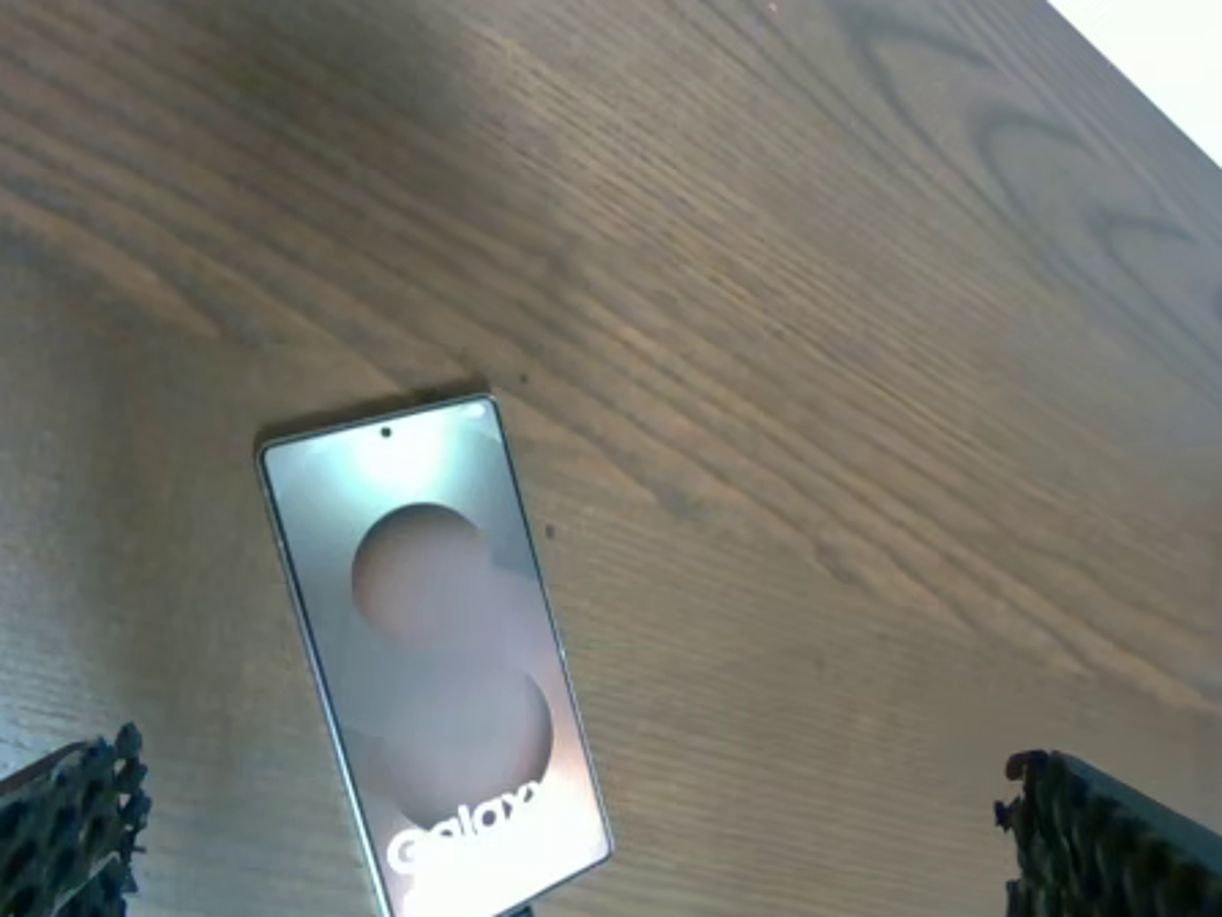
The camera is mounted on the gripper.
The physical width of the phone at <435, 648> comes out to 7.8 cm.
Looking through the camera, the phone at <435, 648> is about 27.4 cm away.
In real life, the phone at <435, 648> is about 16.0 cm long.
